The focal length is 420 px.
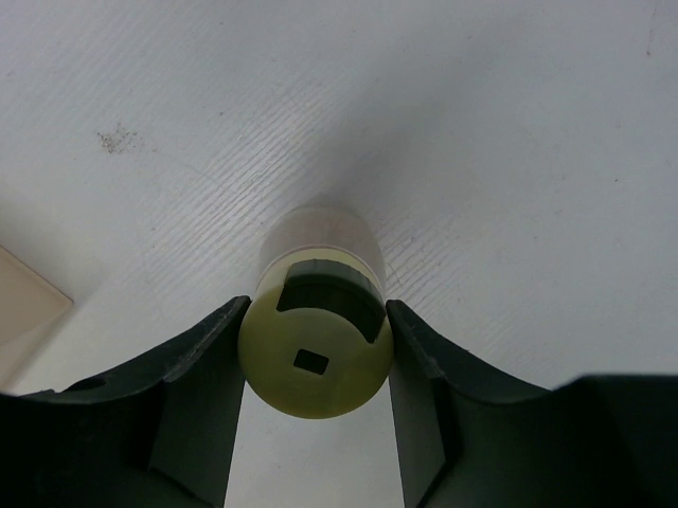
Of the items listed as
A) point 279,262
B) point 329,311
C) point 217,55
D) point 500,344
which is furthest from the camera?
point 500,344

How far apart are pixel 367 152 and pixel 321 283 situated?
11.2 centimetres

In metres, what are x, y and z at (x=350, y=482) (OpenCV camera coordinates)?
(0.010, 0.139, 0.258)

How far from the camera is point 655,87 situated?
206mm

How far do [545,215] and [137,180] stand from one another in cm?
21.5

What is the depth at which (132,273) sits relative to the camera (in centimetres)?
22.3

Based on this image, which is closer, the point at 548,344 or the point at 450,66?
the point at 450,66

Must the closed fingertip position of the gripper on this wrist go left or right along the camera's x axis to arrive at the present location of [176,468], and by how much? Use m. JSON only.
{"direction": "left", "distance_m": 0.026}

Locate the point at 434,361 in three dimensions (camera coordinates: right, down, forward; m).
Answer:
(0.021, 0.021, 0.088)

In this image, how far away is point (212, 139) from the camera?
208 mm

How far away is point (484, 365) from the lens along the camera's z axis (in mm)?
88

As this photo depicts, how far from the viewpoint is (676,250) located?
0.744 ft

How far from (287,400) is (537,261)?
0.169m

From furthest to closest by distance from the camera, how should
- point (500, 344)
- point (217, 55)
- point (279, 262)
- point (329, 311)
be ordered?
point (500, 344) > point (217, 55) > point (279, 262) > point (329, 311)

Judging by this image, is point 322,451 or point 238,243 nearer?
point 238,243

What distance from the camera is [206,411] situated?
3.90 inches

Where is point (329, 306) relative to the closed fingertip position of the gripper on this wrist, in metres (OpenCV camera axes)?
(0.004, -0.004, -0.033)

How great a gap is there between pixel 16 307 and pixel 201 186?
0.106 meters

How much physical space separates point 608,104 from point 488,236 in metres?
0.088

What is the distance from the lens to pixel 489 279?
22.9 centimetres

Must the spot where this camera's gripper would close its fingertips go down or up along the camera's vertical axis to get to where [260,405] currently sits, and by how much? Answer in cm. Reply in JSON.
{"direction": "down", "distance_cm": 6.9}

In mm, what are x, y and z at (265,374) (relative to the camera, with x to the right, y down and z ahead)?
(-20, 33, 119)

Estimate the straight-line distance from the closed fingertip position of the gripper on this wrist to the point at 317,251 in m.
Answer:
0.024

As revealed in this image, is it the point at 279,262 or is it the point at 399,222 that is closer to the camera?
the point at 279,262

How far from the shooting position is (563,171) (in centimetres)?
21.5

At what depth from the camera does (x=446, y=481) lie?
0.227 ft

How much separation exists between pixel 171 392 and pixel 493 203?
18.9 cm
